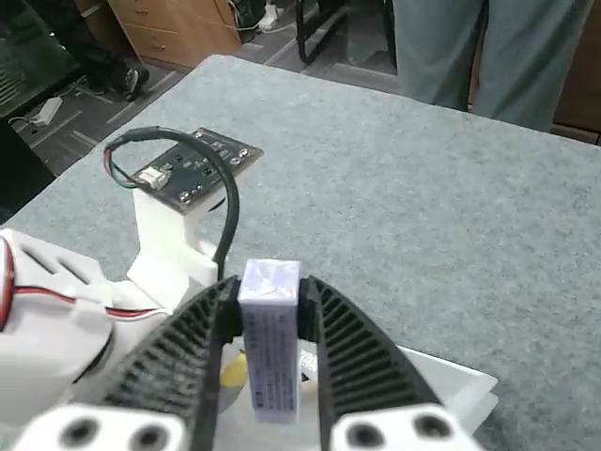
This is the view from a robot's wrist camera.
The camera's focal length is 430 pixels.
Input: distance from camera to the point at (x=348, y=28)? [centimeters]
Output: 188.5
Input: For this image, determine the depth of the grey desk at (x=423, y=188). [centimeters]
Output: 44.8
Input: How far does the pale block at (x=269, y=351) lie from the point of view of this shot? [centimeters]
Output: 13.7
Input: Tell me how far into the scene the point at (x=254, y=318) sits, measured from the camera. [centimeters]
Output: 12.7
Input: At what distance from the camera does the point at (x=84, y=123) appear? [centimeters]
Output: 204.5
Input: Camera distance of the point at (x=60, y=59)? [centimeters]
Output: 242.3
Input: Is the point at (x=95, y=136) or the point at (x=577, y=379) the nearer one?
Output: point at (x=577, y=379)
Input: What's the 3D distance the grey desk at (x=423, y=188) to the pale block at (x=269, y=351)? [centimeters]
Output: 35.2
